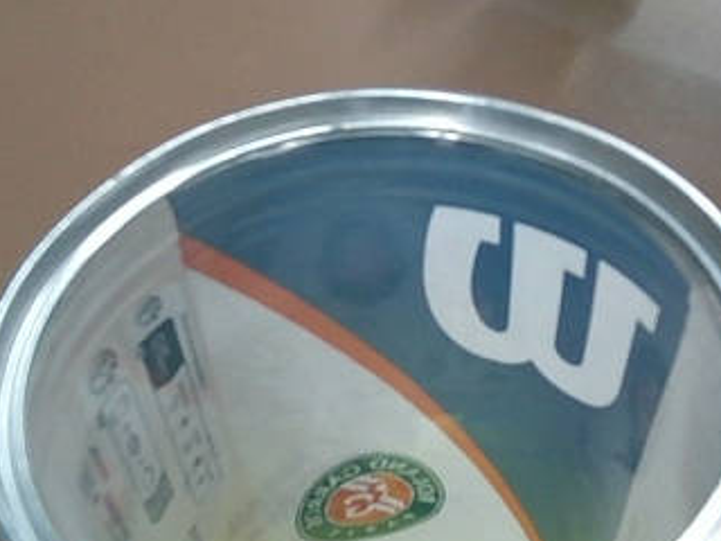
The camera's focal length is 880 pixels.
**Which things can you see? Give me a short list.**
A clear can with a metal rim, its printed label, and a brown surface

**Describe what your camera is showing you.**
I'm looking closely at a clear container with a shiny metal rim, set against a plain brown surface. Through its wall I can see a printed label in blue, white and orange, with its markings appearing reversed. Part of the container is cut off by the edges of the view.

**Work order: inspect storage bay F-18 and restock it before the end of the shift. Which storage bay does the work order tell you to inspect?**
Bay F-18

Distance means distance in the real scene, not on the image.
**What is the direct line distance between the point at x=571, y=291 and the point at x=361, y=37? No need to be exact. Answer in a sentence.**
The point at x=571, y=291 and the point at x=361, y=37 sit about 37 centimetres from each other.

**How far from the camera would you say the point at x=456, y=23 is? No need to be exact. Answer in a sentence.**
The point at x=456, y=23 has a depth from the camera of 49 centimetres.

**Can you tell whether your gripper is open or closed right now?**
No, none of my gripper is visible in this view, so I can't tell.

